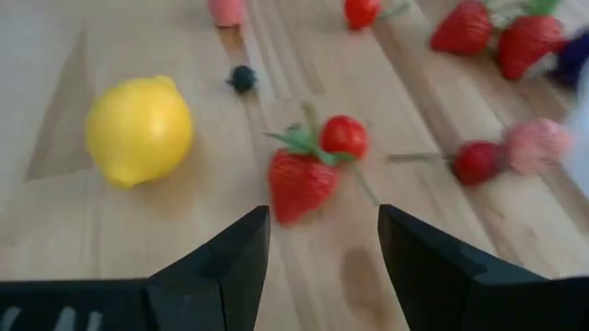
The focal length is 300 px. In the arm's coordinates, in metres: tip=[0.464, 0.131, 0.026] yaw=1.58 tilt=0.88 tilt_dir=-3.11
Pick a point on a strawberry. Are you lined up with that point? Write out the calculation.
Strawberry: at (299, 185)
Where the gripper would land if lowered vertically: (325, 242)
Error right in the image: about -0.012 m
Error up in the image: about 0.018 m
Image right, in the arm's axes = (cos(yaw), sin(yaw)) = (cos(1.58), sin(1.58)) = (-0.009, 1.000)
Image up, in the arm's axes = (-sin(yaw), cos(yaw)) = (-1.000, -0.009)
Move = error right * image right + error up * image up = -0.012 * (-0.009, 1.000) + 0.018 * (-1.000, -0.009) = (-0.018, -0.012) m
Goal = tip + move = (0.464, 0.131) + (-0.018, -0.012) = (0.446, 0.119) m
Length of the move = sqrt((-0.018)^2 + (-0.012)^2) = 0.022 m
Lined up (within 0.02 m)? 0.022 >= 0.02, so no
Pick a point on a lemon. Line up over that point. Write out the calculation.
Lemon: at (139, 130)
Where the gripper would land if lowered vertically: (325, 242)
Error right in the image: about -0.078 m
Error up in the image: about 0.036 m
Image right, in the arm's axes = (cos(yaw), sin(yaw)) = (cos(1.58), sin(1.58)) = (-0.009, 1.000)
Image up, in the arm's axes = (-sin(yaw), cos(yaw)) = (-1.000, -0.009)
Move = error right * image right + error up * image up = -0.078 * (-0.009, 1.000) + 0.036 * (-1.000, -0.009) = (-0.035, -0.078) m
Goal = tip + move = (0.464, 0.131) + (-0.035, -0.078) = (0.429, 0.053) m
Length of the move = sqrt((-0.035)^2 + (-0.078)^2) = 0.085 m
Already lined up (within 0.02 m)? 0.085 >= 0.02, so no
